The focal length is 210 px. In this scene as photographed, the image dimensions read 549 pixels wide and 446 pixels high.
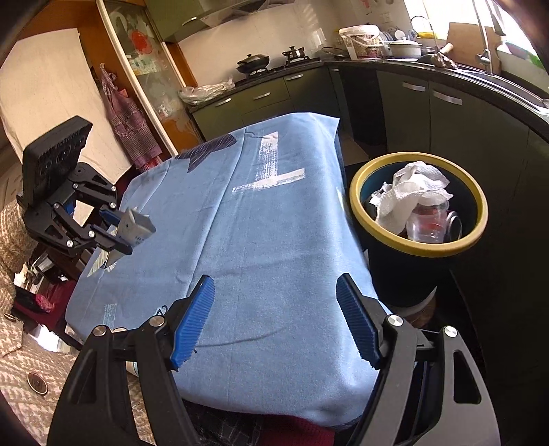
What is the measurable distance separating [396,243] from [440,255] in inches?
2.28

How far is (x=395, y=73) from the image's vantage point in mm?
553

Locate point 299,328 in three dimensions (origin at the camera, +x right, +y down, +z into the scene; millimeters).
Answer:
(20, 77, 147)

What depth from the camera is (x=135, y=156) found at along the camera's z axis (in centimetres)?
118.5

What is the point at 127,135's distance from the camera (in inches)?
42.82

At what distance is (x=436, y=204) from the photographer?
8.62 inches

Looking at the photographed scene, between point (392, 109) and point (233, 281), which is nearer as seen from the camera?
point (233, 281)

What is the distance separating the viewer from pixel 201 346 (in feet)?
0.521

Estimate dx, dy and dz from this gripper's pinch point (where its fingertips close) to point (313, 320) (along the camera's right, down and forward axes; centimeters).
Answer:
(3.0, 3.4, 1.8)

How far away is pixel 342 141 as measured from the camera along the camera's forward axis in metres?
1.690

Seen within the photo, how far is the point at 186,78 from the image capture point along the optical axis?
1.628 m

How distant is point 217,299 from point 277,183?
0.181m

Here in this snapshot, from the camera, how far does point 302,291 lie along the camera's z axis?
0.554 ft

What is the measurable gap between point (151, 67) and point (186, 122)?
61.0 cm

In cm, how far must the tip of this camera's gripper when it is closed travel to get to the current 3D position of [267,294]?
5.4

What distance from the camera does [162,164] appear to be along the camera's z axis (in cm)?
57.7

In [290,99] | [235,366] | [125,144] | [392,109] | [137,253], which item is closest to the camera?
[235,366]

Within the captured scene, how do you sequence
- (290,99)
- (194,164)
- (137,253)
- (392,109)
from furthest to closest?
(290,99) > (392,109) > (194,164) > (137,253)

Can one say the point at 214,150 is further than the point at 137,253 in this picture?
Yes

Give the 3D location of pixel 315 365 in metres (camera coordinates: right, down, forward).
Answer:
(0.029, 0.096, 0.122)

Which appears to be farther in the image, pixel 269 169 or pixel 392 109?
pixel 392 109

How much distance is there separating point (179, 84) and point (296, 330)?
214.3 centimetres

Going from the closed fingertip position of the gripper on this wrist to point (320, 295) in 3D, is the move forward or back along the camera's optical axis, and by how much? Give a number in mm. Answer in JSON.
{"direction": "forward", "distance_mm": 31}

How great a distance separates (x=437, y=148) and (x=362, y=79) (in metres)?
0.640

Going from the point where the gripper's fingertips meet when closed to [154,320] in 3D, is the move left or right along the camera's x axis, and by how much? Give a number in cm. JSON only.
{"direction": "left", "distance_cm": 5.1}

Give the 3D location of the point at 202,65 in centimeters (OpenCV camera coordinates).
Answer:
(-73.9, -168.9, 165.1)

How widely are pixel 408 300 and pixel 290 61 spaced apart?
2001 millimetres
